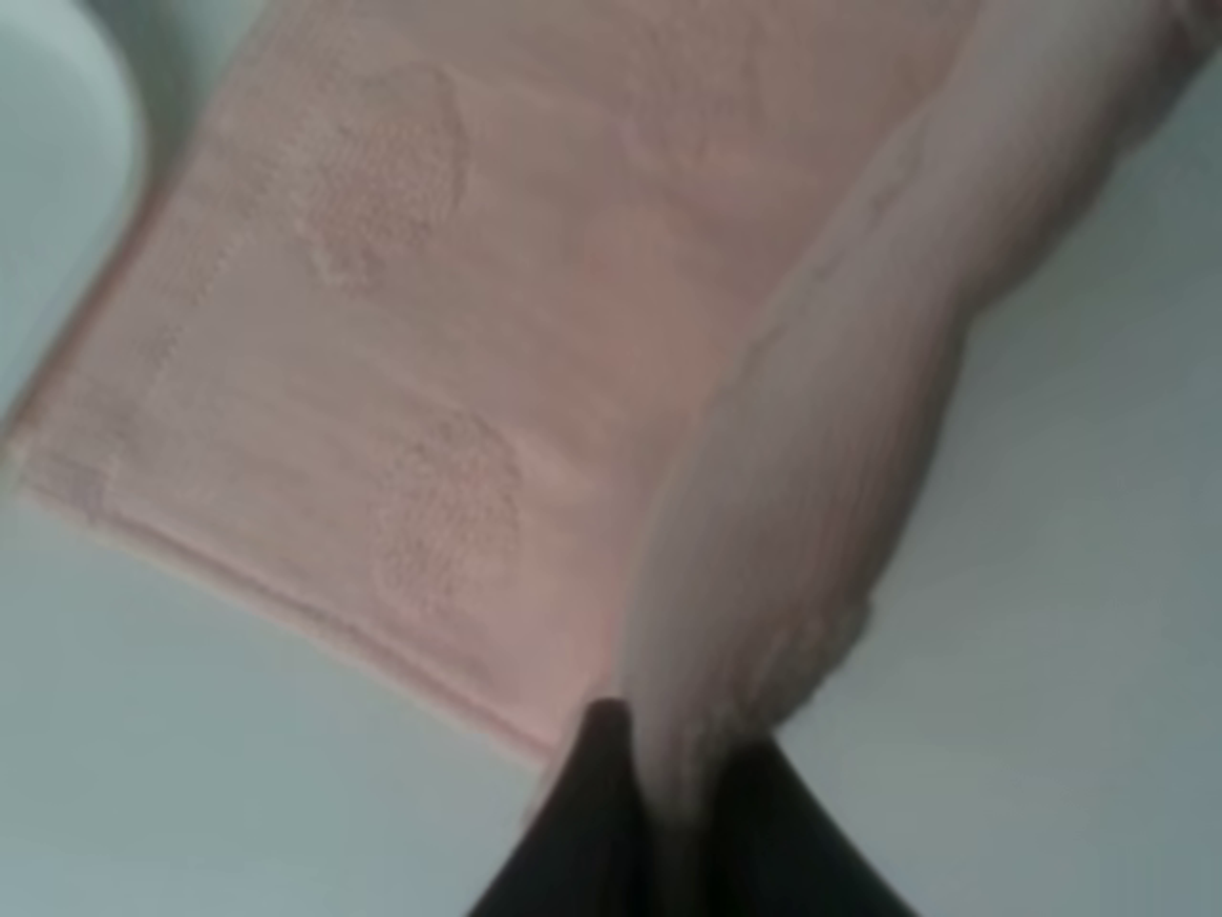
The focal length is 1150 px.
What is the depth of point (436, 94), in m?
0.204
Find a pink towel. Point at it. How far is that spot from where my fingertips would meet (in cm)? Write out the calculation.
Where the fingertips would meet: at (653, 747), depth ≈ 12.4 cm
Pink towel: at (388, 377), depth ≈ 20.3 cm
Forward = object depth − fingertip depth = 20.3 − 12.4 = 7.9 cm
Right of the fingertips ≈ -4.4 cm
Down from the fingertips ≈ -4.6 cm
Distance = √(forward² + right² + down²) = √(7.9² + (-4.4)² + (-4.6)²) = 10.1 cm
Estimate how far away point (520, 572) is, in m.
0.203
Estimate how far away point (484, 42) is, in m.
0.202
